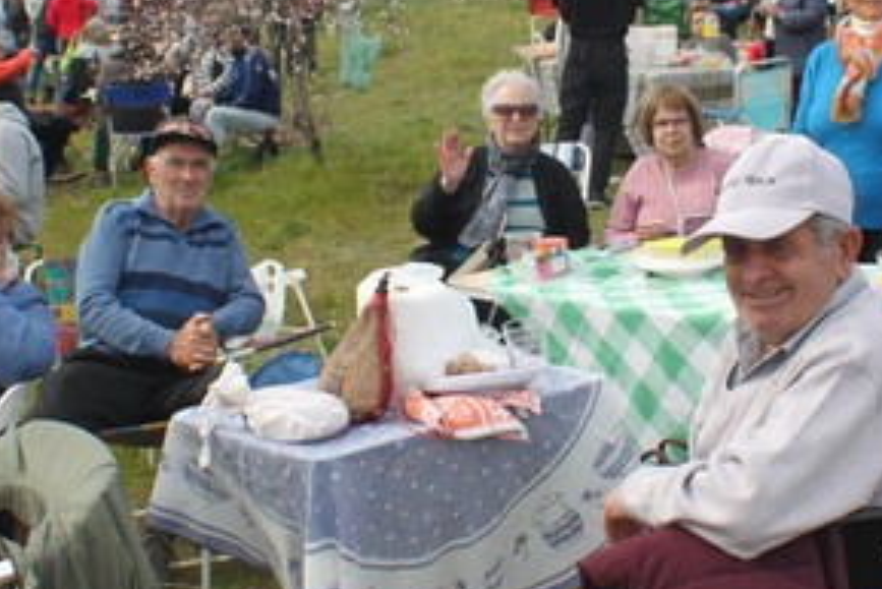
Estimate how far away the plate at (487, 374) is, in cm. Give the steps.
Edges: (416, 383), (535, 383)
Physical size ≈ 26.0 cm
Apparent size = 535 − 416 = 119 px
Focal length ≈ 1580 px
Depth = focal length × physical size / apparent size = 1580 × 26.0 / 119 = 345.2 cm
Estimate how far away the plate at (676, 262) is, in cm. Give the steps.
Edges: (630, 259), (722, 261)
Physical size ≈ 25.9 cm
Apparent size = √((722 − 630)² + (261 − 259)²) = 92 px
Depth = focal length × physical size / apparent size = 1580 × 25.9 / 92 = 444.8 cm
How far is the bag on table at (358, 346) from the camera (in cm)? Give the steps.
Edges: (382, 276), (384, 415)
Physical size ≈ 29.8 cm
Apparent size = √((384 − 382)² + (415 − 276)²) = 139 px
Depth = focal length × physical size / apparent size = 1580 × 29.8 / 139 = 338.7 cm
